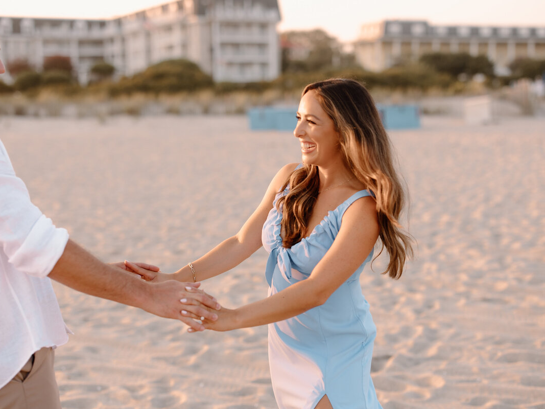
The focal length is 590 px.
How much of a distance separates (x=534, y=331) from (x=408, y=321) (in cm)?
84

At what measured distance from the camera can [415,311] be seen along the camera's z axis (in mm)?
4484

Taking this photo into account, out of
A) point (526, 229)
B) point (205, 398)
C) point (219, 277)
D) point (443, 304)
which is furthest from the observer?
point (526, 229)

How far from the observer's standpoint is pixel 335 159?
224 cm

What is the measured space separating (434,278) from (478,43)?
80324 millimetres

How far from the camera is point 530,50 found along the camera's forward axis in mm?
78789

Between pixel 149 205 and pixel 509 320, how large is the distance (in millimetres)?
5683

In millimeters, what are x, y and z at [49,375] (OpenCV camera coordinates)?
(-677, 517, 1802)

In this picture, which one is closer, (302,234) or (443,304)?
(302,234)

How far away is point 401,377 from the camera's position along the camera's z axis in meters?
3.46

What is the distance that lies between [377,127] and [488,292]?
318 cm

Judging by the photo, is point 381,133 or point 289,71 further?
point 289,71

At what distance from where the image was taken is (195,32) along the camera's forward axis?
193ft

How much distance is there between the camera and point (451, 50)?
75300 mm

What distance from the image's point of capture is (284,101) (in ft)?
89.5

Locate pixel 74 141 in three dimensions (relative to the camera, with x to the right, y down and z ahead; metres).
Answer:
(-5.72, -1.83, 17.18)

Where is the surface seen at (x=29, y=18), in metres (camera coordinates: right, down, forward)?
(-29.23, -22.37, 71.60)

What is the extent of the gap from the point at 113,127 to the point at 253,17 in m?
42.0

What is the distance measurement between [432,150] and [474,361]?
37.2ft

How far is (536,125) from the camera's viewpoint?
67.6 feet

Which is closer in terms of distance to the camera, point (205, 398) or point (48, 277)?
point (48, 277)

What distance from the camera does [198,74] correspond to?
33207 mm

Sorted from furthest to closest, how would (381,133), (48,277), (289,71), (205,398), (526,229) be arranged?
(289,71), (526,229), (205,398), (381,133), (48,277)
